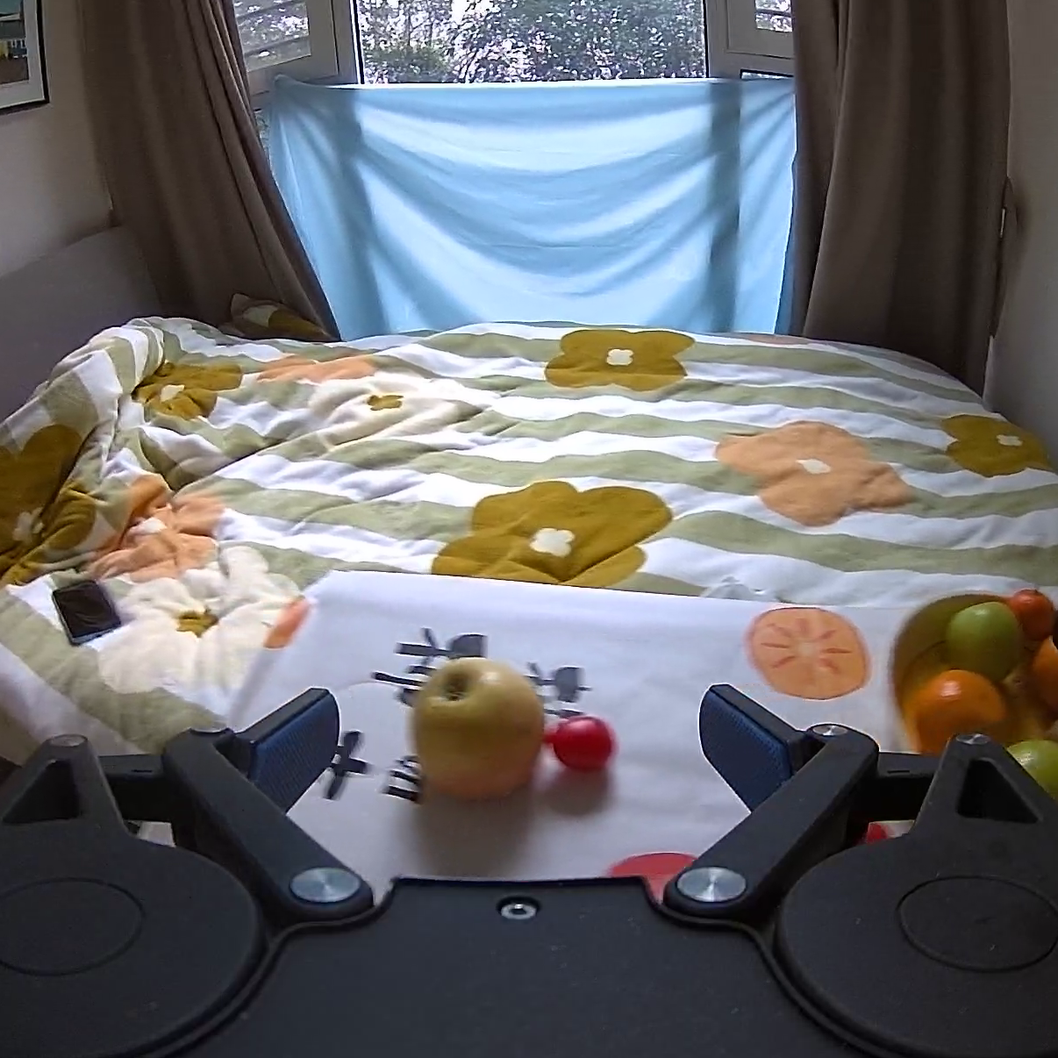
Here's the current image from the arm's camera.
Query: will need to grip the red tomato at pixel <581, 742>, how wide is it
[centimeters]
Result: 3.4 cm.
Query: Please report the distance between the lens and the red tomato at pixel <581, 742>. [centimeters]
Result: 32.9 cm.
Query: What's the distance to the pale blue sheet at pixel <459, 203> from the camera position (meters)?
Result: 1.469 m.
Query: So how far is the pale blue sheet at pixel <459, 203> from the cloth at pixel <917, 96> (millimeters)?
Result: 1137 mm.
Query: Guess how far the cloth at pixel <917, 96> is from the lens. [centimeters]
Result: 96.6 cm.
